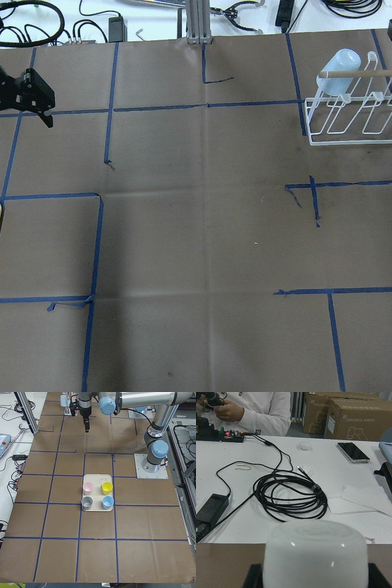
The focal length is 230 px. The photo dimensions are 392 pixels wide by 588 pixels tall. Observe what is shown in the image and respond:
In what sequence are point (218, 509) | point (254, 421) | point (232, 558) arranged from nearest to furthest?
point (232, 558), point (218, 509), point (254, 421)

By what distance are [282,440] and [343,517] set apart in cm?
50.6

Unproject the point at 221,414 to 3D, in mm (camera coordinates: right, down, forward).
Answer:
(-345, -357, 1108)

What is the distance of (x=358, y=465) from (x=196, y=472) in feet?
1.908

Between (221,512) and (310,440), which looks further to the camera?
(310,440)

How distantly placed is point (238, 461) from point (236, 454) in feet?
0.190

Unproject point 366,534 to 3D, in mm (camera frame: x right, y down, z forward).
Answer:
(187, 116, 605)

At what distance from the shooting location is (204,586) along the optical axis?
374 millimetres

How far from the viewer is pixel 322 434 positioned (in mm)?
3000

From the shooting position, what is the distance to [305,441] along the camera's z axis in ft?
3.378

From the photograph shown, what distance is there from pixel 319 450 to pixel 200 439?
0.491m

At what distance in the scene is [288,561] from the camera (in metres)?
0.114

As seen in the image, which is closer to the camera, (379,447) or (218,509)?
(218,509)

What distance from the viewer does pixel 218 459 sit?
844 mm

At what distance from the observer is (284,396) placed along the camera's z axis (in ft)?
4.224

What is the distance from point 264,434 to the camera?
1.258 meters

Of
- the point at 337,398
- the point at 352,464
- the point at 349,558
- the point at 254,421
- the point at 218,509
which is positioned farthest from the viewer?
the point at 337,398

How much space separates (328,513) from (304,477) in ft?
0.552

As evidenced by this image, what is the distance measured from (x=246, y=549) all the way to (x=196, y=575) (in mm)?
95

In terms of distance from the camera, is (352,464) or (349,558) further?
(352,464)

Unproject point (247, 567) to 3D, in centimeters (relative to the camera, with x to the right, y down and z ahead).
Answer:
(-8.1, 13.6, 40.9)

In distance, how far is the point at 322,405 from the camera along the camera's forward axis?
279.9 cm

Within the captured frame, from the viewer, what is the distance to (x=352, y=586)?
11.5 cm
